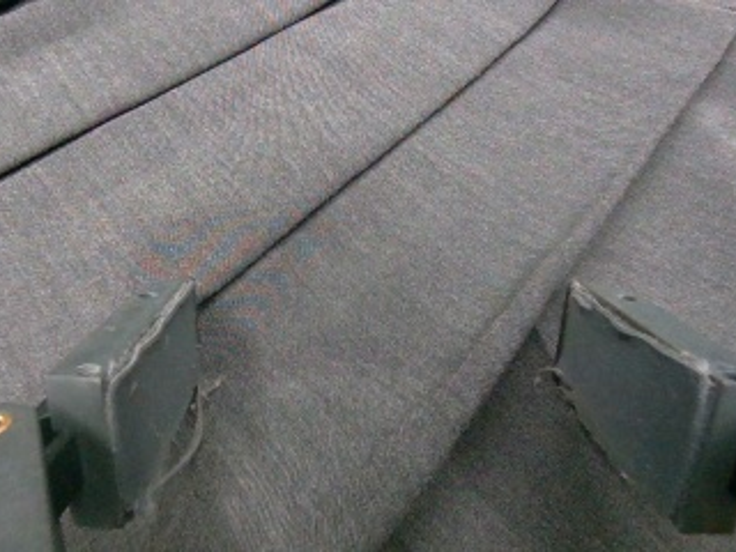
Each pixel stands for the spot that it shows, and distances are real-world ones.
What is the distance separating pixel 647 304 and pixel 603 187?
6.1 centimetres

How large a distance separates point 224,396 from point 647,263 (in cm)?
9.6

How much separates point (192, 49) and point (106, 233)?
70 millimetres

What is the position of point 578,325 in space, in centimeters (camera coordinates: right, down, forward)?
(3.4, 0.8, 8.3)

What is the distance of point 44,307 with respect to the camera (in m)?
0.105

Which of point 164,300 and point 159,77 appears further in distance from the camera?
point 159,77

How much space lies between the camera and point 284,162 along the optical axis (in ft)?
0.424

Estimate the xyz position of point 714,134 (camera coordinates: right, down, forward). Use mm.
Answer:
(93, -38, 141)

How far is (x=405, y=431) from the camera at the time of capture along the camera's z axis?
0.316 ft

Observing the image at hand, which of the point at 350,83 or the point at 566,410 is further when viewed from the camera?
the point at 350,83

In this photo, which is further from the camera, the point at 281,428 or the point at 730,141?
the point at 730,141

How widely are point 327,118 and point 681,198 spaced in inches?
3.67

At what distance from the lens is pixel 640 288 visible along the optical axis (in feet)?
0.349

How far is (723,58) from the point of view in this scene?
0.519ft

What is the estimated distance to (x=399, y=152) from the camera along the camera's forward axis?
133 mm

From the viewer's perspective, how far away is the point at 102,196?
0.398ft

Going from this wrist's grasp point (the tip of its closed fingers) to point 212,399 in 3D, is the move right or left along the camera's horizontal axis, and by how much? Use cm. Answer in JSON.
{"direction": "left", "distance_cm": 2.9}

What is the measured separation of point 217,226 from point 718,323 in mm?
110

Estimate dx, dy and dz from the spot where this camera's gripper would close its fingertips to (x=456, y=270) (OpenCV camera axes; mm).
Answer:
(19, -8, 3)

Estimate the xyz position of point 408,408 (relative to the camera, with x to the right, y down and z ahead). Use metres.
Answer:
(0.008, 0.026, 0.099)

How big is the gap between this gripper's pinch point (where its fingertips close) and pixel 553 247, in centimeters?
4.5

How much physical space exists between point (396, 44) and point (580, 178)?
0.069 meters

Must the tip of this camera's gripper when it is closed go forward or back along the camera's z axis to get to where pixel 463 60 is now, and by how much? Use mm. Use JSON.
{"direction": "forward", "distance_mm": 40}

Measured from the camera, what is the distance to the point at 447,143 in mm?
136

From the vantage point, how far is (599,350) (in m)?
0.078
